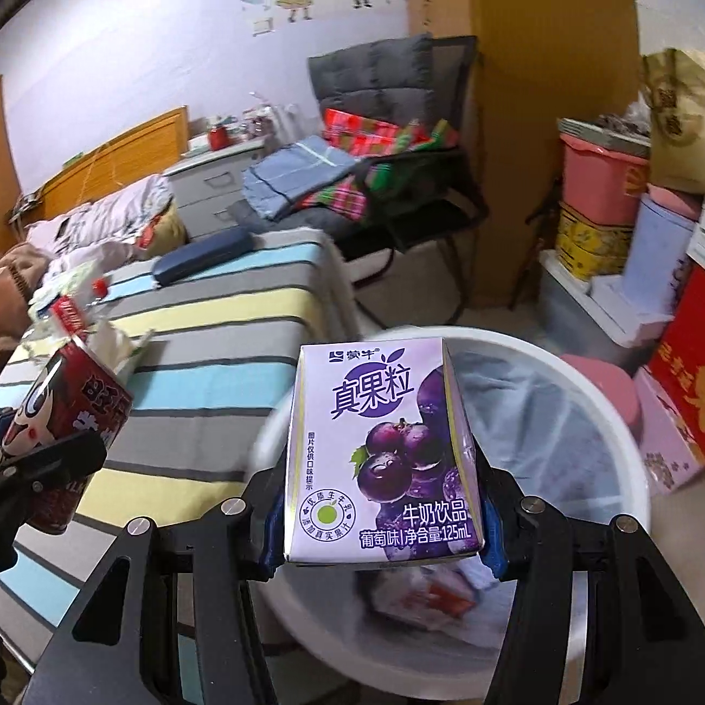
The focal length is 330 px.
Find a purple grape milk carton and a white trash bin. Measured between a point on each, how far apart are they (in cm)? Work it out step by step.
Purple grape milk carton: pixel (381, 459), depth ~ 8.4 cm
White trash bin: pixel (318, 603), depth ~ 13.5 cm
Gap across the image ~ 10.4 cm
Depth gap = 13.5 - 8.4 = 5.1 cm
Total distance = sqrt(gap across the image**2 + depth gap**2) = sqrt(10.4**2 + 5.1**2) = 11.6 cm
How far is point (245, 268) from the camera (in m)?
0.37
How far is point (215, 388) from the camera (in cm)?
23.8
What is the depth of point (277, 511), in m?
0.08
